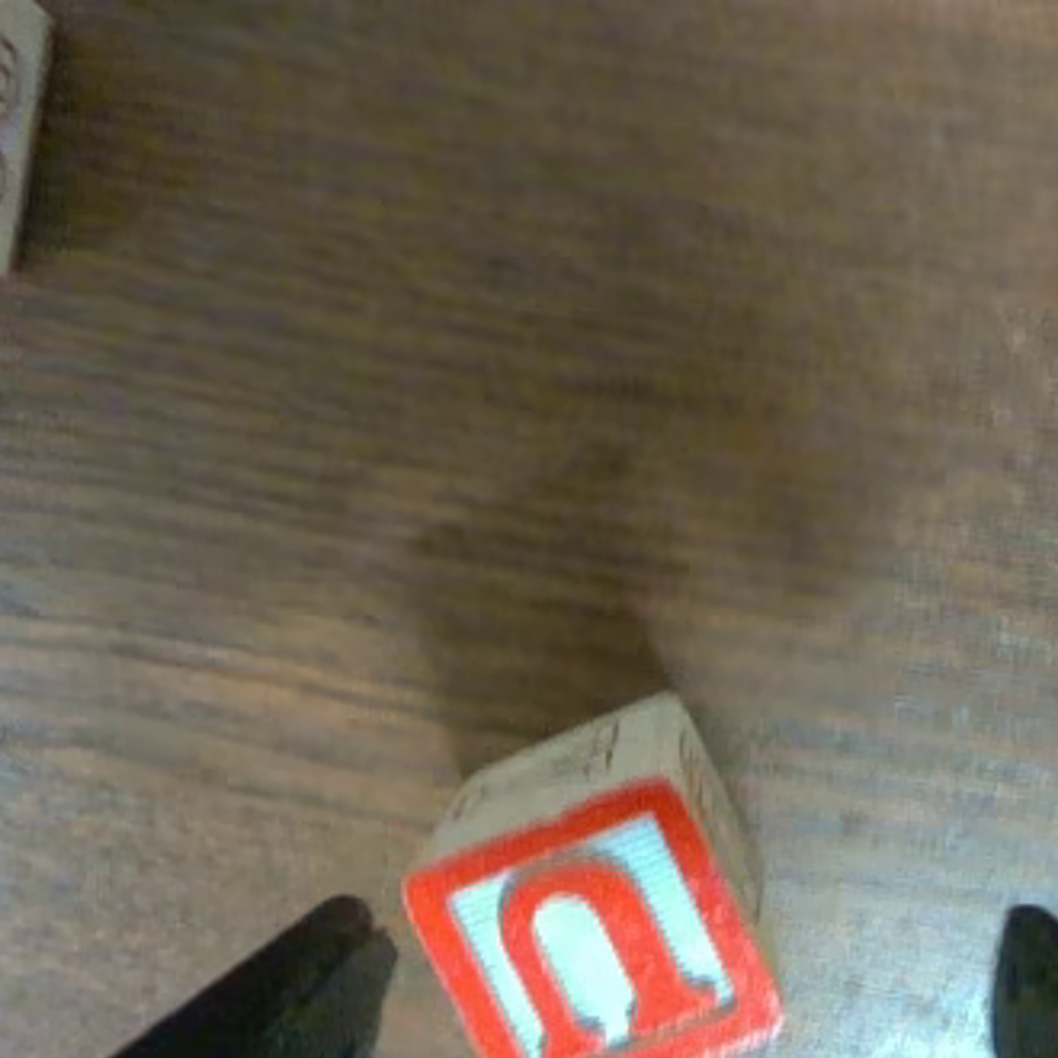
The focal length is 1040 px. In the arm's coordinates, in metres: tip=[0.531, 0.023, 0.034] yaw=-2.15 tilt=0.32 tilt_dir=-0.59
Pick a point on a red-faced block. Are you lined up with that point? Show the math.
Red-faced block: at (585, 880)
Spot straight below the gripper: (678, 889)
Gap right in the image ~ -0.011 m
Gap up in the image ~ 0.001 m
Image right, in the arm's axes = (cos(yaw), sin(yaw)) = (cos(-2.15), sin(-2.15)) = (-0.547, -0.837)
Image up, in the arm's axes = (-sin(yaw), cos(yaw)) = (0.837, -0.547)
Move = gap right * image right + gap up * image up = -0.011 * (-0.547, -0.837) + 0.001 * (0.837, -0.547) = (0.007, 0.009) m
New position = tip + move = (0.531, 0.023) + (0.007, 0.009) = (0.538, 0.032) m
Length of the move = sqrt(0.007**2 + 0.009**2) = 0.011 m
Lined up (within 0.02 m)? 0.011 < 0.02, so yes
